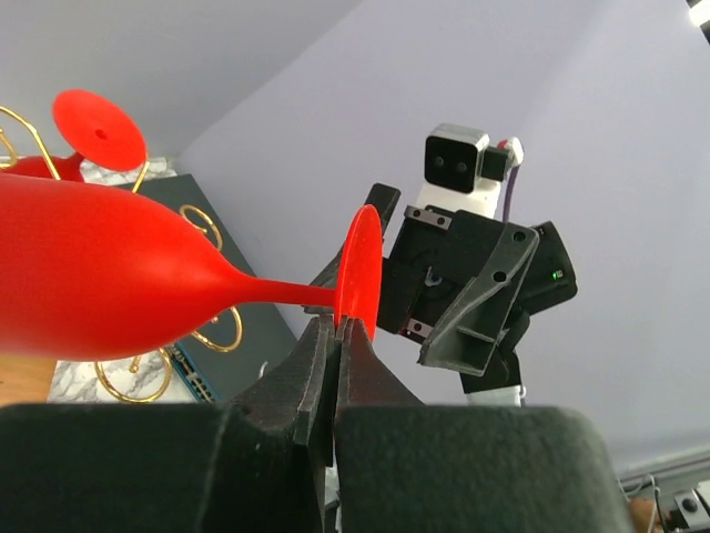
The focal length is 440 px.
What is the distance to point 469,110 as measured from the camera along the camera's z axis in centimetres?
77.8

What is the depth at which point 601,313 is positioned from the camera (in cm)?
77.6

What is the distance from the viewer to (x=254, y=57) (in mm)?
791

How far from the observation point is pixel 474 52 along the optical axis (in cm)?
75.5

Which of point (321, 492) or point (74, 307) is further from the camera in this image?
point (74, 307)

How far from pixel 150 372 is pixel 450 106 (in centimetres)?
68.8

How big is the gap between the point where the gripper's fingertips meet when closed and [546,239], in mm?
263

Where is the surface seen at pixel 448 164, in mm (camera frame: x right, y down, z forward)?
(66, -79, 321)

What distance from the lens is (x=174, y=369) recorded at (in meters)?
0.730

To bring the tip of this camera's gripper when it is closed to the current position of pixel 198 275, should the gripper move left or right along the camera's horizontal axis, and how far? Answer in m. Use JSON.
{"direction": "left", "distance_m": 0.042}

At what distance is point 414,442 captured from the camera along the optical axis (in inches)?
1.29

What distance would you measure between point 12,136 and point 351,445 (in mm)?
810

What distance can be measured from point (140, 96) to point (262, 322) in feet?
1.549

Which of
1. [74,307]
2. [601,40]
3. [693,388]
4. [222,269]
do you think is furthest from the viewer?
[693,388]

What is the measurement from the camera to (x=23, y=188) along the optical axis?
0.398 ft

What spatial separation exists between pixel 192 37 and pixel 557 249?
2.006 feet

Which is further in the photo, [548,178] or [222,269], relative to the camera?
[548,178]

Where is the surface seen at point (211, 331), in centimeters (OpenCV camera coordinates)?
(-26.5, 10.7, 78.1)

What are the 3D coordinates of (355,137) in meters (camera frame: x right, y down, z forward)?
(-0.007, -0.267, 0.860)

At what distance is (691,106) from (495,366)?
585mm

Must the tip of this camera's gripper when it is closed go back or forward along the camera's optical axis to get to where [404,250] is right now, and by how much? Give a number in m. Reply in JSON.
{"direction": "forward", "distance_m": 0.183}

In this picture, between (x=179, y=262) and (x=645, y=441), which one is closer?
(x=179, y=262)

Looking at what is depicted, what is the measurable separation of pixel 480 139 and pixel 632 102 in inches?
21.70

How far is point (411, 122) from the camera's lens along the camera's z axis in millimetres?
818

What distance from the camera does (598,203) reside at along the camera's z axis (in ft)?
2.429

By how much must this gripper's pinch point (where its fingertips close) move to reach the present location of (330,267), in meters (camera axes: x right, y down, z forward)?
(-0.011, -0.022, 0.127)

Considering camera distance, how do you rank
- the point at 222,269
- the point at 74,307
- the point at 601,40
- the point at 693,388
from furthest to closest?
the point at 693,388
the point at 601,40
the point at 222,269
the point at 74,307
